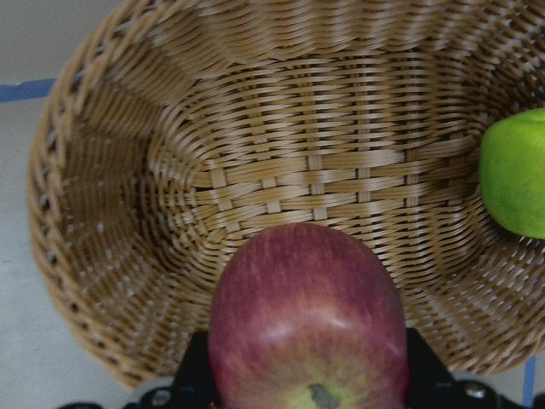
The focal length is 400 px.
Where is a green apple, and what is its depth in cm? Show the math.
Pixel: (512, 161)
Endpoints: (512, 116), (512, 231)
Size in the image = 231 − 116 = 115 px
Real size ≈ 6.5 cm
Distance = focal length × real size ÷ size in the image = 400 × 6.5 ÷ 115 = 22.6 cm
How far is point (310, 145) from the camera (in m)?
0.241
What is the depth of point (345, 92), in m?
0.239
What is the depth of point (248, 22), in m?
0.197
